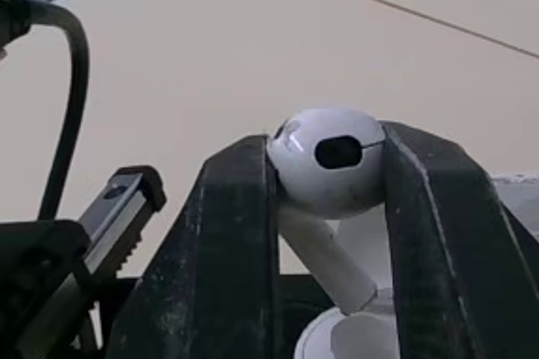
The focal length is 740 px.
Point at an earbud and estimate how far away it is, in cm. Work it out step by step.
Location: (327, 153)
Edges: (321, 285), (326, 109)
Apparent size = √((326 − 321)² + (285 − 109)²) = 176 px
Physical size ≈ 2.5 cm
Distance from the camera = focal length × physical size ÷ apparent size = 740 × 2.5 ÷ 176 = 10.5 cm
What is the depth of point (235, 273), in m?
0.07
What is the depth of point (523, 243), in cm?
7.1
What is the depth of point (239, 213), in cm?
7.5
